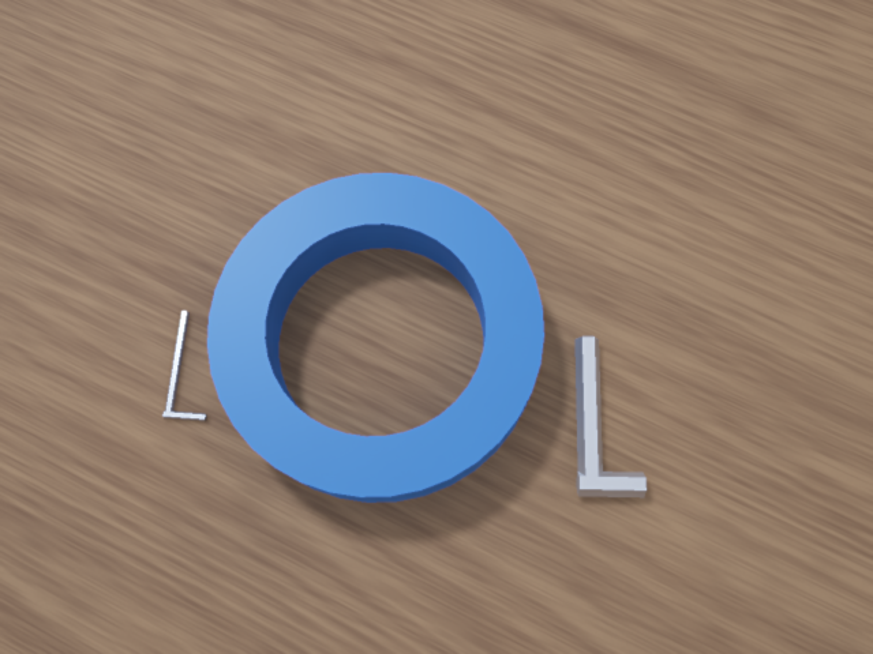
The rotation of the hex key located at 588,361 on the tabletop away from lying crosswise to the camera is 89 deg.
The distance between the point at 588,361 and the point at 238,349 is 12cm.
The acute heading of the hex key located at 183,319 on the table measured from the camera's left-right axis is 86 deg.
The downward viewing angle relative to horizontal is 74 deg.
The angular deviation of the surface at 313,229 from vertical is 90 deg.
